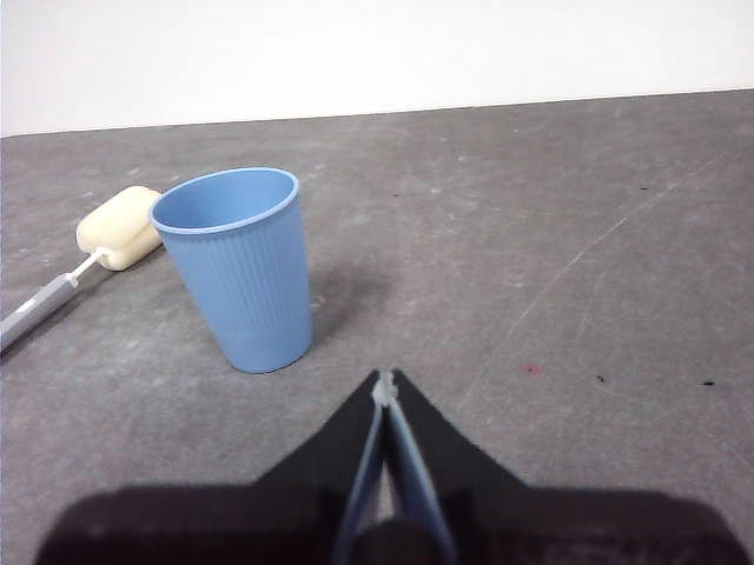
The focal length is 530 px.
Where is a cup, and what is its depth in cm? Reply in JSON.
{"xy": [229, 226], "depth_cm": 26.0}
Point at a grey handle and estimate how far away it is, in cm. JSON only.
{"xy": [59, 291], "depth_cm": 40.6}
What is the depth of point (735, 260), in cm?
35.8
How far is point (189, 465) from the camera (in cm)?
27.3
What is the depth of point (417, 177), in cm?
55.0
